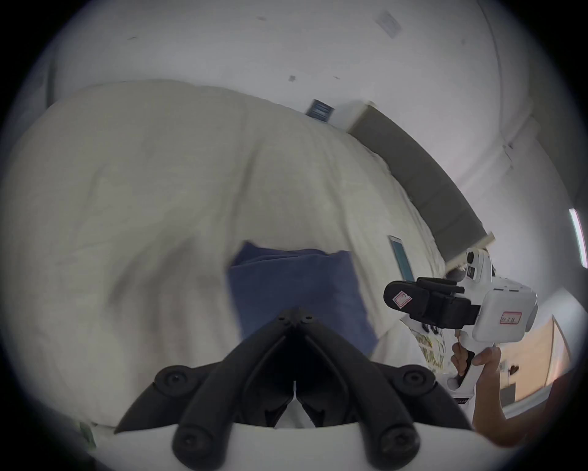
(1) What's the depth to point (339, 342)?
Solution: 2.6 inches
(2) What's the distance from my viewpoint to point (155, 168)?
Solution: 9.0 inches
(3) How far does the camera sit from point (333, 210)?
Solution: 16.6 inches
(4) If I'm looking through this camera, how far away is point (195, 358)?
Solution: 5.7 inches
